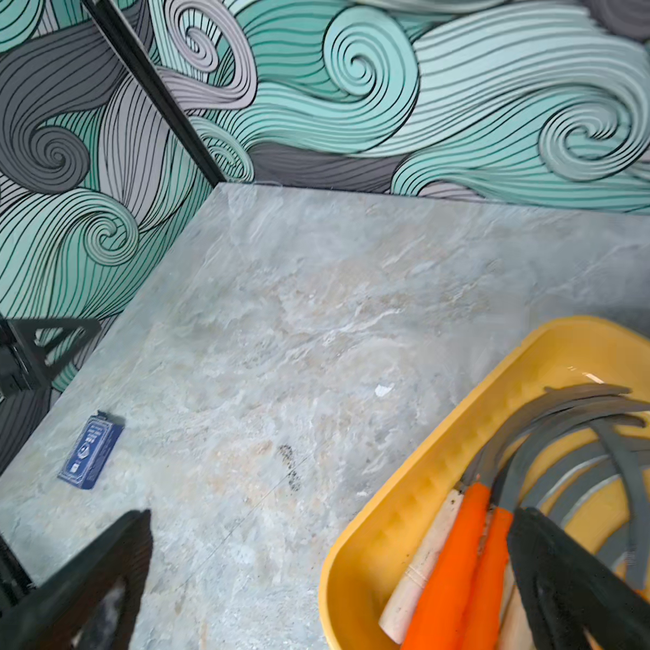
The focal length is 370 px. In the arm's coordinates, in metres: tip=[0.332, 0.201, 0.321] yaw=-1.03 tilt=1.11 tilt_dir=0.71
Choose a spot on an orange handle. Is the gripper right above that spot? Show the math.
Orange handle: at (434, 621)
Where the gripper would land: (429, 581)
Gap right in the picture ≈ 0.001 m
Gap up in the picture ≈ -0.026 m
Picture right, in the arm's axes = (cos(yaw), sin(yaw)) = (cos(-1.03), sin(-1.03)) = (0.515, -0.857)
Picture up, in the arm's axes = (-sin(yaw), cos(yaw)) = (0.857, 0.515)
Move = gap right · picture right + gap up · picture up = 0.001 · (0.515, -0.857) + (-0.026) · (0.857, 0.515) = (-0.022, -0.014) m
Goal = tip + move = (0.332, 0.201) + (-0.022, -0.014) = (0.310, 0.187) m
Length of the move = √((-0.022)² + (-0.014)²) = 0.026 m
Lined up (within 0.02 m)? 0.026 ≥ 0.02, so no
